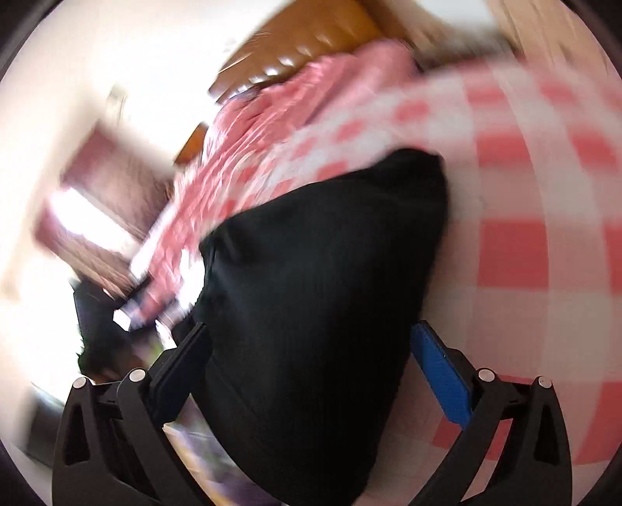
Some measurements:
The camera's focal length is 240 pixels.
Is it the point at (x=296, y=64) or the point at (x=457, y=334) that's closer to the camera?
=> point at (x=457, y=334)
In this picture, how far from the camera is the point at (x=224, y=82)? Give it in centimetres. Roughly is fine. Number only.
=> 163
Which is closer to the camera if you compare the point at (x=378, y=154) and the point at (x=447, y=310)?
=> point at (x=447, y=310)
What's the straight distance from the point at (x=446, y=255) over to the point at (x=296, y=64)? Give it in centimetres. Roughly is fine. Number only.
=> 177
what is distance between the point at (x=457, y=334) and the point at (x=378, y=154)
Give it in centimetres. Roughly is fine. Number only.
=> 23
Depth estimate for the point at (x=277, y=61), please. Give it in centimetres. Roughly is fine. Number only.
=> 128
